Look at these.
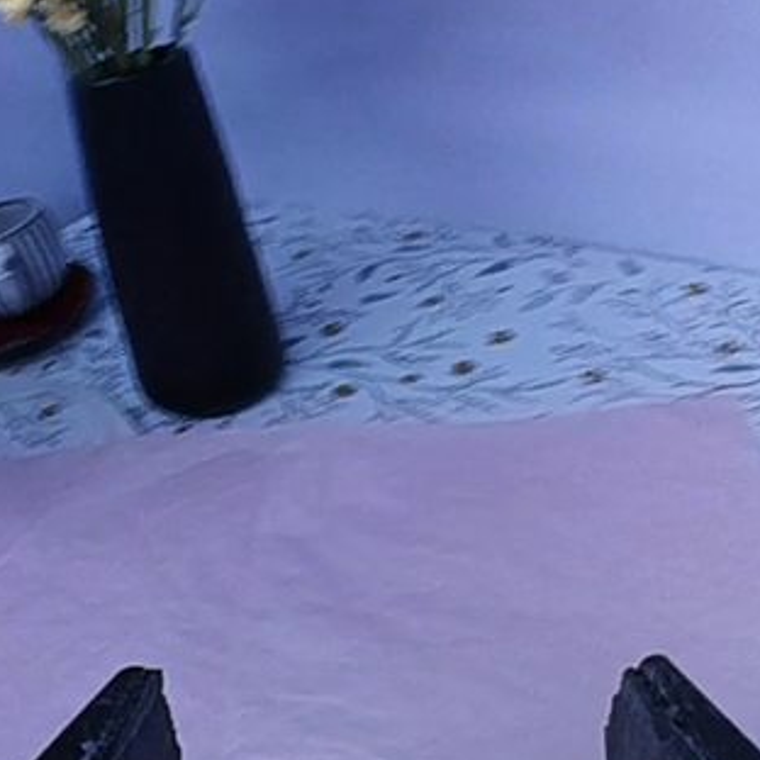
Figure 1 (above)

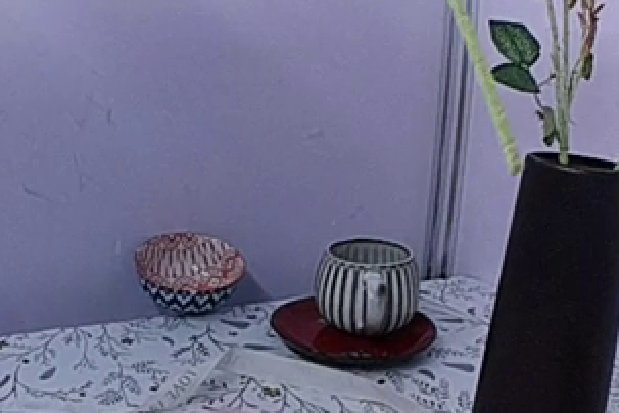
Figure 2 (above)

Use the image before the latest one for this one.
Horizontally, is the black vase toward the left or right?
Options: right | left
left
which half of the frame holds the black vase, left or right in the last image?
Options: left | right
right
